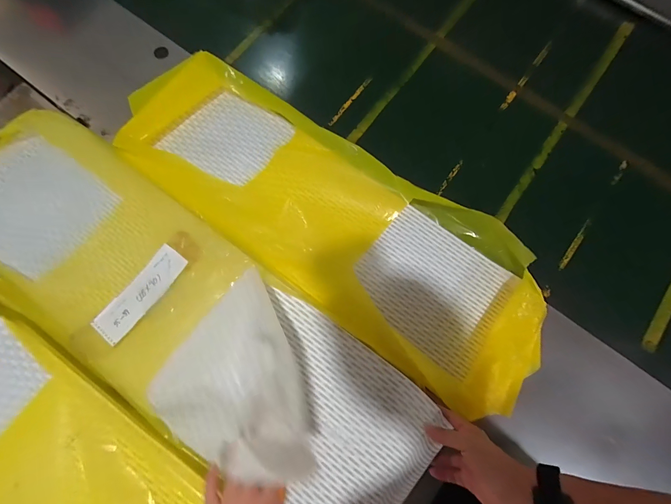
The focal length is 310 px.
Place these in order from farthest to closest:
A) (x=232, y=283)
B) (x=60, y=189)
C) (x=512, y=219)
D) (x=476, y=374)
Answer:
(x=512, y=219)
(x=60, y=189)
(x=232, y=283)
(x=476, y=374)

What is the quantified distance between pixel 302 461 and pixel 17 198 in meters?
0.70

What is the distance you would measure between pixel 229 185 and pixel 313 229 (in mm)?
184

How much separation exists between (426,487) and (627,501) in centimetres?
29.5

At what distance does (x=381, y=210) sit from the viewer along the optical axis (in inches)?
23.36

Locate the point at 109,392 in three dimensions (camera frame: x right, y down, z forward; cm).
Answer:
(-35.1, 21.9, 48.1)

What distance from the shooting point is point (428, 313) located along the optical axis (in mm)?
551

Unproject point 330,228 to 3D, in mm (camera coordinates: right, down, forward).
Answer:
(-10, -44, 576)

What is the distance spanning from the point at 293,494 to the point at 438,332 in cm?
34.3

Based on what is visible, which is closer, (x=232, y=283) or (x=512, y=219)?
(x=232, y=283)

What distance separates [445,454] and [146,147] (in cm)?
75.9

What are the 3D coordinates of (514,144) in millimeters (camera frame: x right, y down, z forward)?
(396, -237, 684)

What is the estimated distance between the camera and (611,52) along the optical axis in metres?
0.75

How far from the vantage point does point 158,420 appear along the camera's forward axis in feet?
1.55

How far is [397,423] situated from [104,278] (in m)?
0.56

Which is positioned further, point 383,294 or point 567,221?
point 567,221

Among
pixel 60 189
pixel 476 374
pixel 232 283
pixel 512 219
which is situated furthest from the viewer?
pixel 512 219

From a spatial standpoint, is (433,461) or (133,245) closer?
(433,461)

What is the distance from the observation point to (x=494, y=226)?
53.6 cm

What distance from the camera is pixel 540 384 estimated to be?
23.45 inches

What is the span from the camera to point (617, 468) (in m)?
0.53

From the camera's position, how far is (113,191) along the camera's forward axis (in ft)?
1.90

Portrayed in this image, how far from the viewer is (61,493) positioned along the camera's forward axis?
45.2 cm
